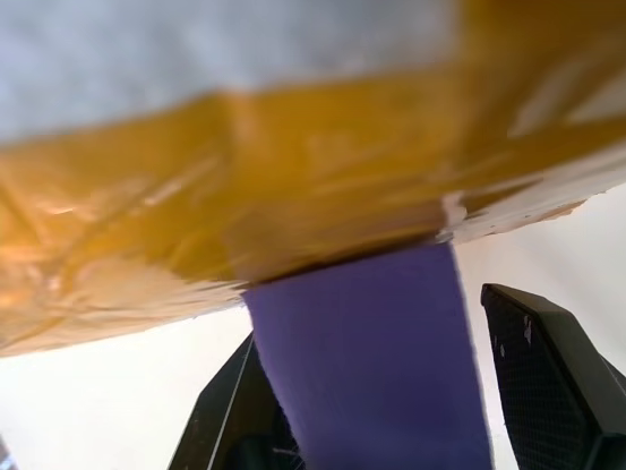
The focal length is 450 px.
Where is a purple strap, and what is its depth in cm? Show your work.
Pixel: (374, 385)
Edge pixels: (288, 421), (478, 379)
Size in pixels = √((478 − 288)² + (421 − 379)²) = 195 px
Actual size ≈ 2.8 cm
Distance from the camera = focal length × actual size / size in pixels = 450 × 2.8 / 195 = 6.5 cm
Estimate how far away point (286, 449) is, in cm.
6.7
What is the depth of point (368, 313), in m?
0.061
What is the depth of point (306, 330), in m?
0.061
